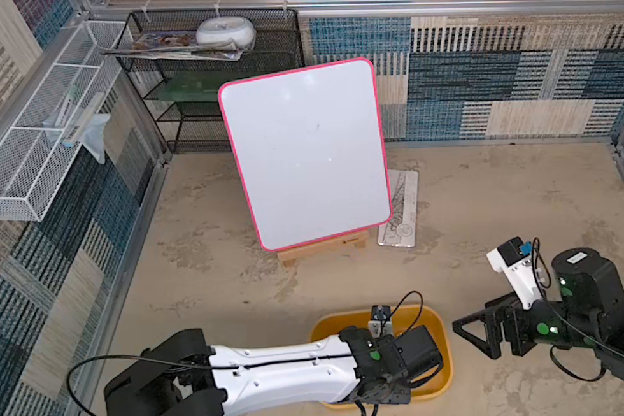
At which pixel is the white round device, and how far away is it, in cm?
(234, 32), 90.1 cm
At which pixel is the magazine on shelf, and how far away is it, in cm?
(153, 46), 92.5 cm
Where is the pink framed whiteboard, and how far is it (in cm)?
(315, 134), 89.4 cm
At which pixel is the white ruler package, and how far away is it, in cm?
(399, 230), 105.6 cm
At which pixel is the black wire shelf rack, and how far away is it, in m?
(179, 60), 0.815 m
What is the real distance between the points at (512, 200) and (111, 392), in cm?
88.8
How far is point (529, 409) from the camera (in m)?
0.83
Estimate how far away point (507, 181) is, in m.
1.17
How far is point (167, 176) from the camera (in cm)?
118.8
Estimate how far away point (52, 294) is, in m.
0.85
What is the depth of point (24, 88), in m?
0.78
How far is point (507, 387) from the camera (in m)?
0.86
